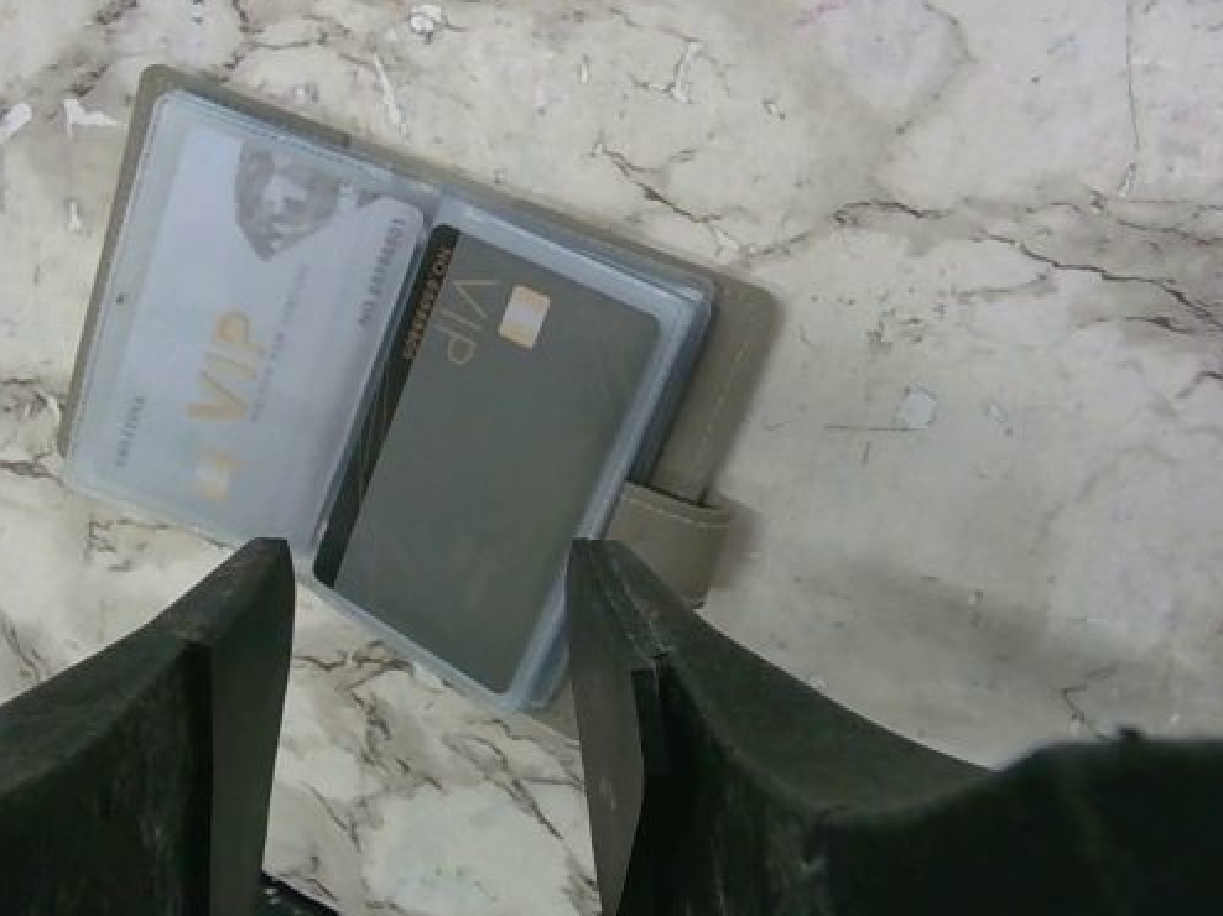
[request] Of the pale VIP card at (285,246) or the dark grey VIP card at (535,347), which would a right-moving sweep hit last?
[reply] the dark grey VIP card
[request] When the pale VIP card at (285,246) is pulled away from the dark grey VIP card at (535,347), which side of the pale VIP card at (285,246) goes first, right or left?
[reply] left
